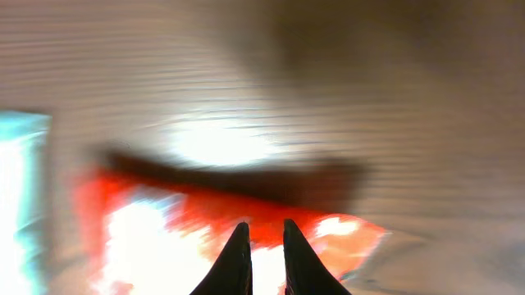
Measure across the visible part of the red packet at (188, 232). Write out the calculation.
Physical span: about 20.4 cm
Endpoints: (82, 232), (385, 232)
Apparent span = 385 - 82 = 303 px
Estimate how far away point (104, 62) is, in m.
0.141
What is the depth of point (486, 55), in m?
0.132
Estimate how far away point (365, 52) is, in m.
0.134
